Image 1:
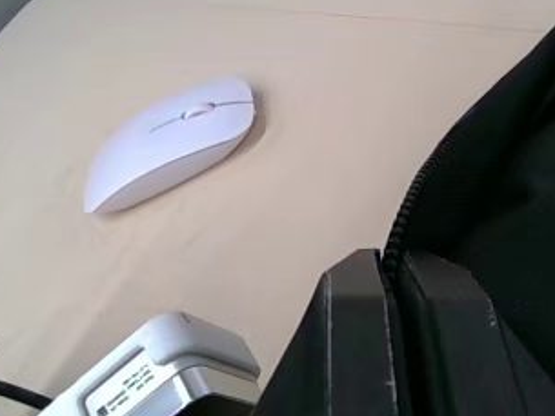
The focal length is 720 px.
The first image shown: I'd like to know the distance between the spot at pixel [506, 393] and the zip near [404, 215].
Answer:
1.5 inches.
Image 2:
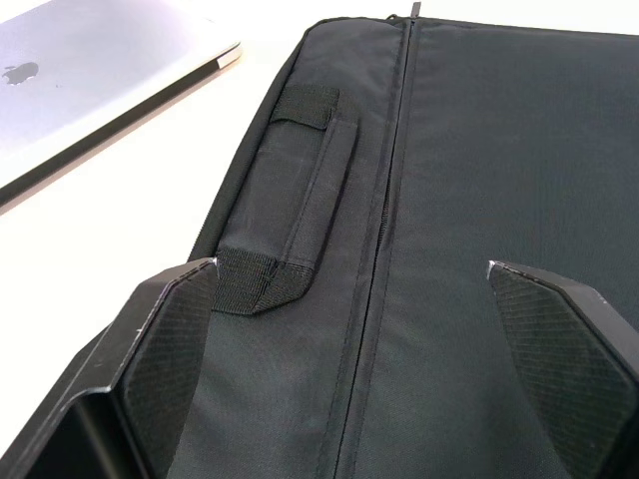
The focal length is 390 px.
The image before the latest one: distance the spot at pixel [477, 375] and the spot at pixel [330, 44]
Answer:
13.0 inches.
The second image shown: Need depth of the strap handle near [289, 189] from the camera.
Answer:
9.0 inches.
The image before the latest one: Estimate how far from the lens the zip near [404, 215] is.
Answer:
3.8 inches.
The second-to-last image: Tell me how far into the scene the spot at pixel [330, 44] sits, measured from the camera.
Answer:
15.0 inches.
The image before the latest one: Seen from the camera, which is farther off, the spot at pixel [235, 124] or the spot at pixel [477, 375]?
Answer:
The spot at pixel [235, 124].
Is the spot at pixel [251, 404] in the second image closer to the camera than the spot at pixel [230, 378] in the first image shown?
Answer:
Yes.
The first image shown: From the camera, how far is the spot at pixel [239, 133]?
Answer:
14.3 inches.
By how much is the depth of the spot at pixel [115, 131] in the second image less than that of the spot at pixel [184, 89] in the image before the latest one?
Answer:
6.0 inches.
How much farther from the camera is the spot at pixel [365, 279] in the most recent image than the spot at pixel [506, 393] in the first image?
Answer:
5.0 inches.
